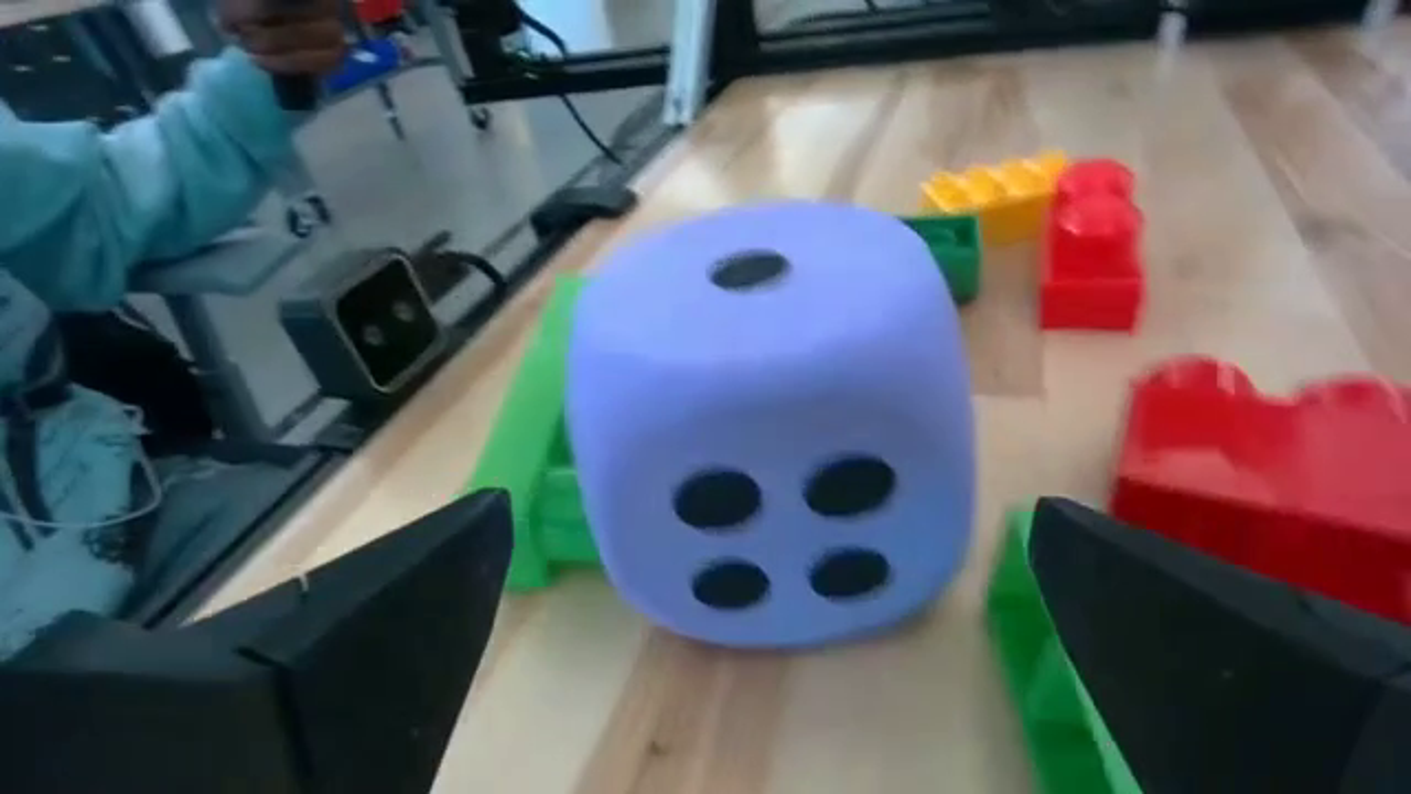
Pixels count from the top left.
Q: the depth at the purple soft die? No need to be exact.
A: 13 cm
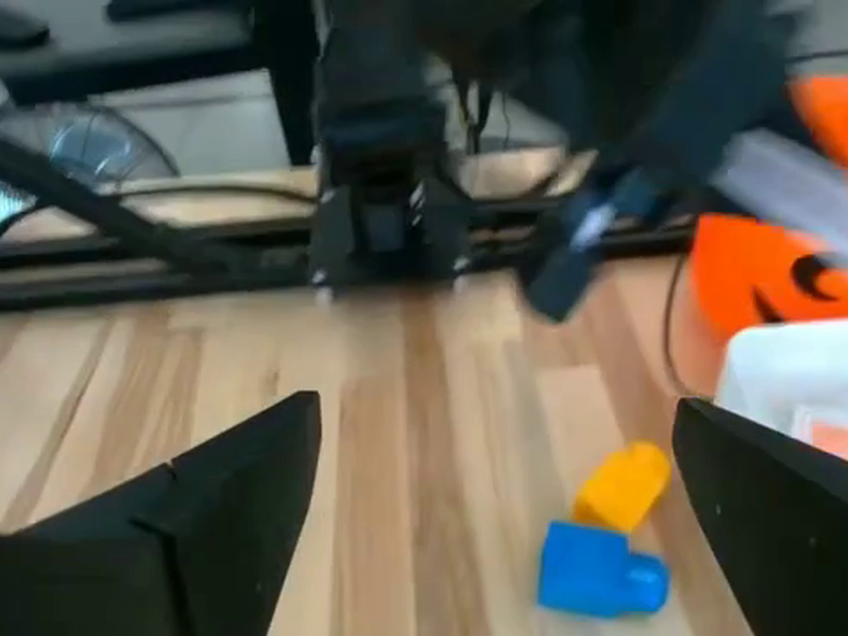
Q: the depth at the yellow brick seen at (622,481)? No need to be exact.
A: 30 cm
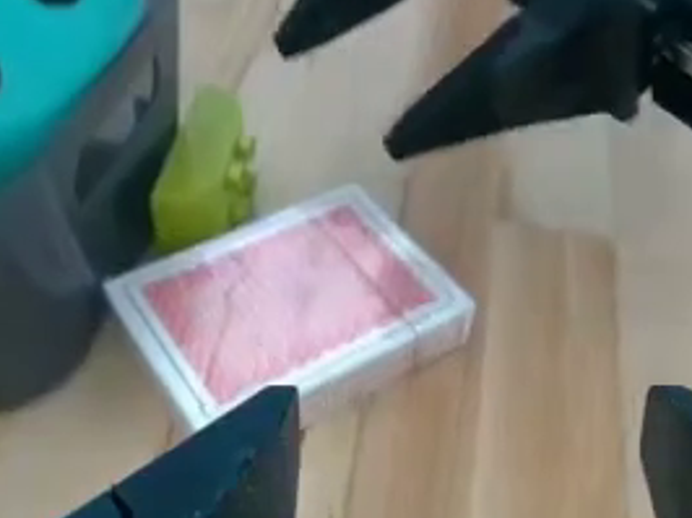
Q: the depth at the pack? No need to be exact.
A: 25 cm
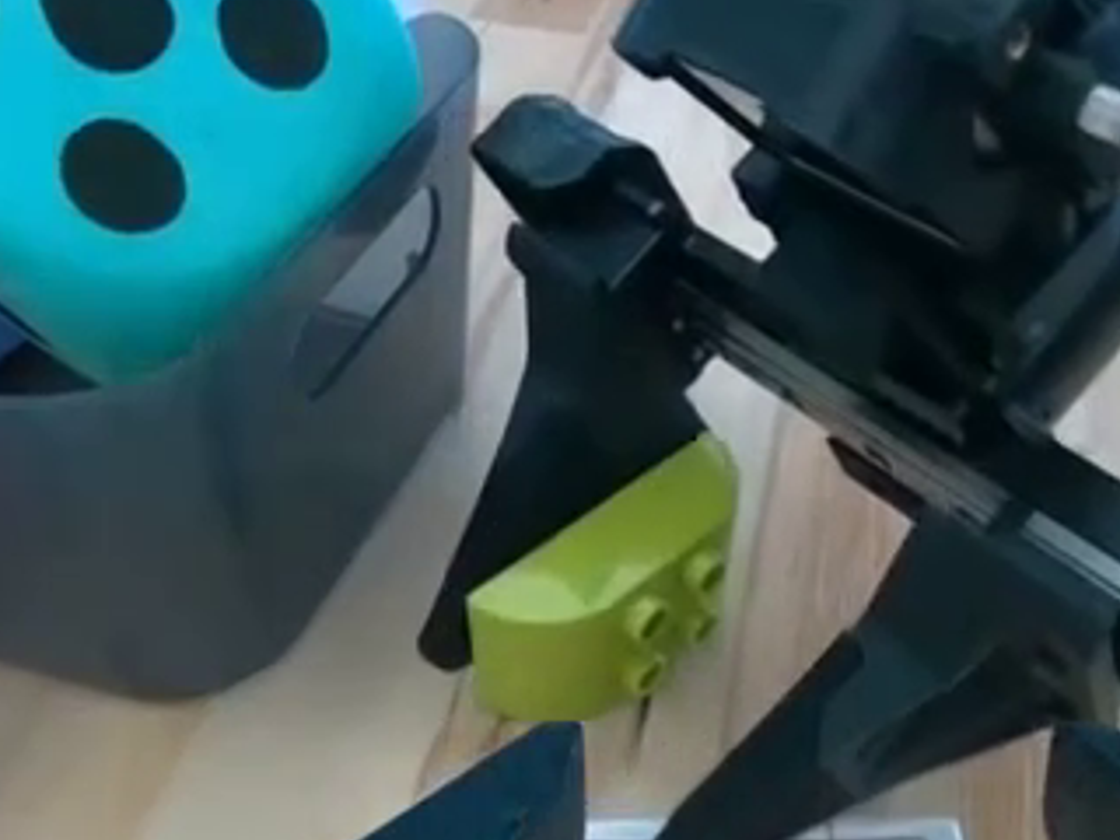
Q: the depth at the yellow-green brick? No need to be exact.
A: 21 cm
